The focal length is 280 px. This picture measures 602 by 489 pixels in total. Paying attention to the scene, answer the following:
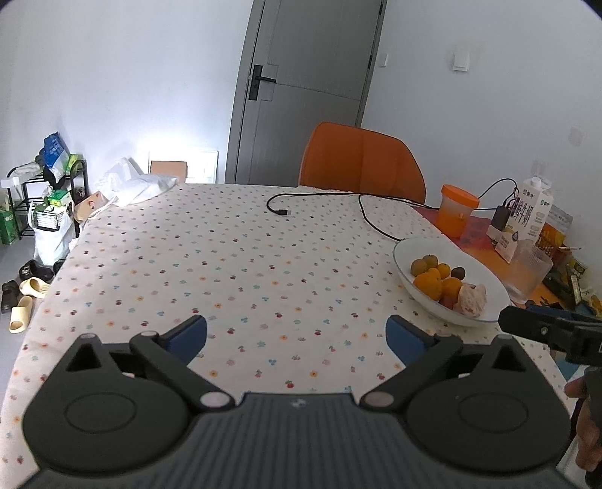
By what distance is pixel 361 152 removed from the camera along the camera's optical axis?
92.5 centimetres

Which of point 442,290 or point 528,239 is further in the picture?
point 528,239

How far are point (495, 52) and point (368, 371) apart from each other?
1.320 meters

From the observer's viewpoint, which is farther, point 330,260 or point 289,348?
point 330,260

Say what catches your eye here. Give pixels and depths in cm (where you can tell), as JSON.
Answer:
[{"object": "orange chair", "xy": [361, 162], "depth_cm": 93.0}, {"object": "black cable", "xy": [361, 205]}, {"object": "white plate", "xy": [493, 290], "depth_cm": 37.2}]

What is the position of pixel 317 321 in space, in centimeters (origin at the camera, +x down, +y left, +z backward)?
(7.7, -2.1, -30.1)

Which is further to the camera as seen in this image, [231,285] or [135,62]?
[135,62]

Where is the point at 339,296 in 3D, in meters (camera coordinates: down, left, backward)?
(0.057, -0.051, -0.346)

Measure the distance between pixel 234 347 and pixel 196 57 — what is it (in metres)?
1.755

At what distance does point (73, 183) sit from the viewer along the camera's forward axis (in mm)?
1312

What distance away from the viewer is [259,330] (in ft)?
0.903

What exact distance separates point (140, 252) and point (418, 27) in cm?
177.5

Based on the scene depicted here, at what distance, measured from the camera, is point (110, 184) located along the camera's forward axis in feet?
4.447

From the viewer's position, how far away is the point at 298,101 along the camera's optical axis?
165.0 centimetres

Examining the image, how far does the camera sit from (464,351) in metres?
0.080

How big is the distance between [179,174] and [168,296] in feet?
5.180

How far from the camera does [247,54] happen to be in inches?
54.61

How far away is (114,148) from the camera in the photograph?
4.771ft
